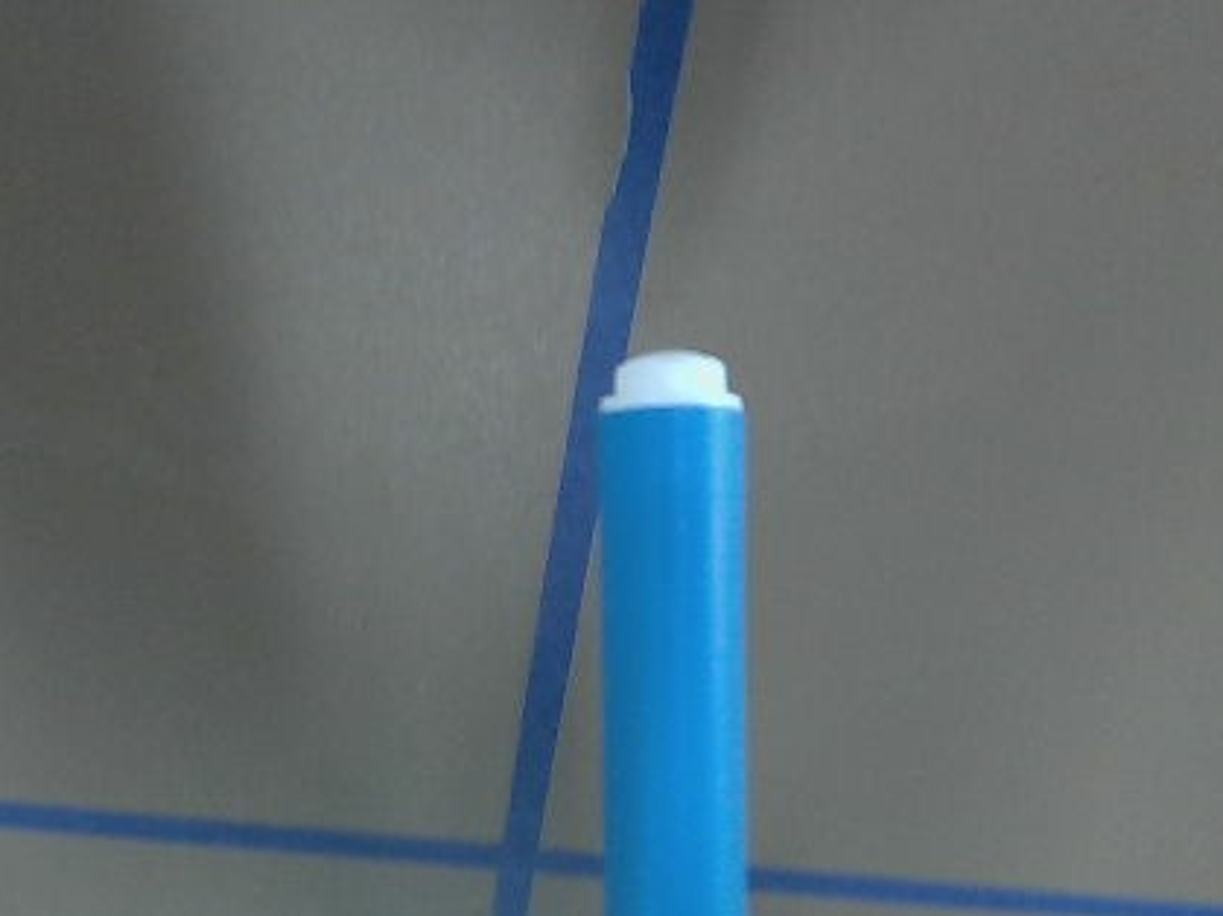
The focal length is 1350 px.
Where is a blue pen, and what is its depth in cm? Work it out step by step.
Pixel: (669, 427)
Edge pixels: (606, 807), (743, 806)
Apparent span = sqrt((743 - 606)^2 + (807 - 806)^2) = 137 px
Physical span: about 1.4 cm
Depth = focal length * physical span / apparent span = 1350 * 1.4 / 137 = 13.8 cm
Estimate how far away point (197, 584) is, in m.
0.323
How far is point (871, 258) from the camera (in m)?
0.284
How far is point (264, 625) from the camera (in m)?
0.330
